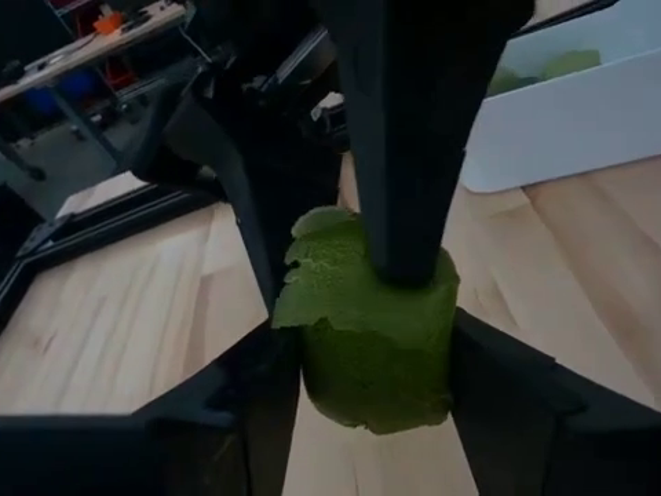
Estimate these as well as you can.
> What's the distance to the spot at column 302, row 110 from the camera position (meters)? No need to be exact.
About 0.16 meters.
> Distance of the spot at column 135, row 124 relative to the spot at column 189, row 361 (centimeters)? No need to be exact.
About 352 centimeters.
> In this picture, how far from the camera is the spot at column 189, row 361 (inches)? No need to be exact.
About 13 inches.
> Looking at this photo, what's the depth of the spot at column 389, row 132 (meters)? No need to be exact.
About 0.09 meters.
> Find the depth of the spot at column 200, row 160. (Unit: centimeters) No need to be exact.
About 15 centimeters.
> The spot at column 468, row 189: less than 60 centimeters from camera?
Yes.
